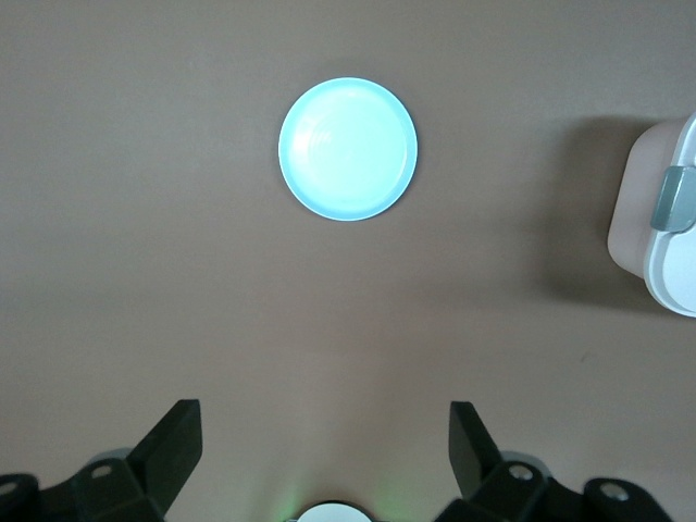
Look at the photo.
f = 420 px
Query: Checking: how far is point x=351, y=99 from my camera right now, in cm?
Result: Depth: 55.3 cm.
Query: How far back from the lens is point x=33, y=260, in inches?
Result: About 25.4 in from the camera.
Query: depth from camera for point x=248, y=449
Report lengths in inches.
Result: Point x=248, y=449 sits about 27.4 in away.
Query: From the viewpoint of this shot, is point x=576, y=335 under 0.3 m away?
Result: nope
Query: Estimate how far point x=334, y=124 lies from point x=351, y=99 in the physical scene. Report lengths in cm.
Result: The distance is about 3.9 cm.
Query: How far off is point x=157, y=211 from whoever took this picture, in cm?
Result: Close to 61.4 cm.
